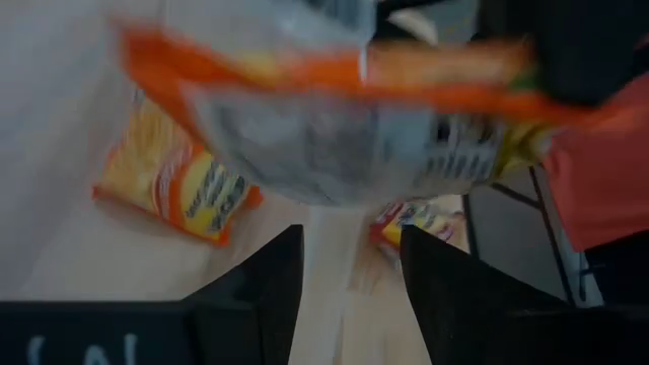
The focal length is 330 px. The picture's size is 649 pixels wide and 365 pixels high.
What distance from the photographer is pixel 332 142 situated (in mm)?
88

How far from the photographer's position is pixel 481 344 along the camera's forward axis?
6.2 cm

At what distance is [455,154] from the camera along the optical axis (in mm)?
92

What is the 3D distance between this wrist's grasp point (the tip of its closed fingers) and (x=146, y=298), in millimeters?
217

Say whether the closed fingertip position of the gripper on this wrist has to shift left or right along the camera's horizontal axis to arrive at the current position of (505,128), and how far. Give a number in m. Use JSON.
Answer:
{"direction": "right", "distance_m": 0.038}

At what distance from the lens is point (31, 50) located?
0.294 metres

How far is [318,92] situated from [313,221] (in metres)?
0.287

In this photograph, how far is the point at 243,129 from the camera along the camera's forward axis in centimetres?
8.6

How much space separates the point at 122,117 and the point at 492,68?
0.324 meters

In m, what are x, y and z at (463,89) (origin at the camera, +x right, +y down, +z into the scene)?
(0.034, -0.024, 0.082)

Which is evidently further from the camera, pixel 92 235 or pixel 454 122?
pixel 92 235

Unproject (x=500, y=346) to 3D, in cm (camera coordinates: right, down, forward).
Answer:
(3.0, 2.8, 5.6)

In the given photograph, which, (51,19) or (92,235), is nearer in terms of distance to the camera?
(92,235)

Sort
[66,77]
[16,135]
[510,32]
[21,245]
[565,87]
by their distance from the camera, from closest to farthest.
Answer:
[565,87] → [510,32] → [21,245] → [16,135] → [66,77]

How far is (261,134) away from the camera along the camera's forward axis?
0.087 meters

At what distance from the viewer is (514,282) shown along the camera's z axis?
6.7 centimetres

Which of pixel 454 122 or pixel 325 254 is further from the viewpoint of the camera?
pixel 325 254

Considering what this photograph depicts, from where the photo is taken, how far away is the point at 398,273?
1.244 feet

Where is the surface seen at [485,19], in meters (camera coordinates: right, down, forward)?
(0.065, -0.067, 0.132)

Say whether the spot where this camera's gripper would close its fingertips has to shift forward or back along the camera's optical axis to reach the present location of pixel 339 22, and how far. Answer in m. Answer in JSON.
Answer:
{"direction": "forward", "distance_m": 0.162}

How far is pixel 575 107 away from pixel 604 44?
0.018m

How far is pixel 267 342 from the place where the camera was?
6.5 cm

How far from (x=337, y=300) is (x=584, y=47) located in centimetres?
29.3

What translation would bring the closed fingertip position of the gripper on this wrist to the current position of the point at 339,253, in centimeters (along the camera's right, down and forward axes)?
(0.4, 5.5, 24.4)

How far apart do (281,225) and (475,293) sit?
0.927 feet

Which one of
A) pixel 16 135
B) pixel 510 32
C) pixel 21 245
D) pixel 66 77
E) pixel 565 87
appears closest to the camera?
pixel 565 87

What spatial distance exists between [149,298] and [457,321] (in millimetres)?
254
